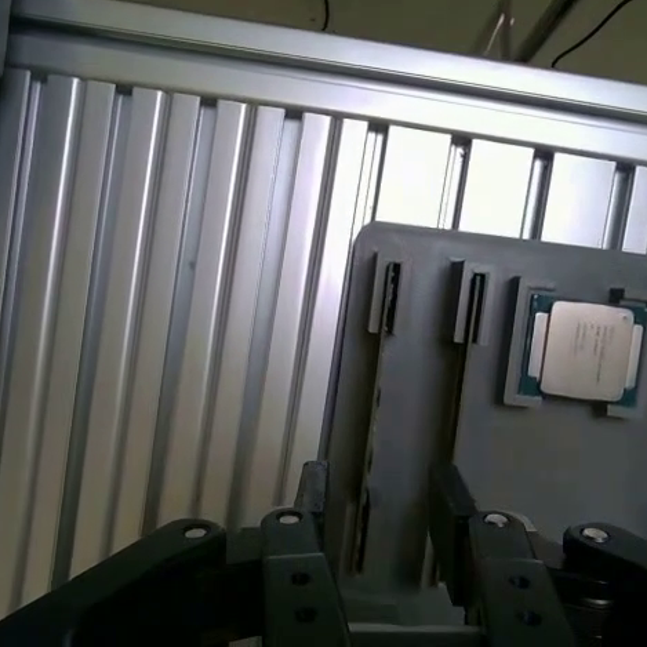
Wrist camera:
**Question:** Does the square silver processor chip measure wider than 0.025 meters across?
A) No
B) Yes
**Answer:** B

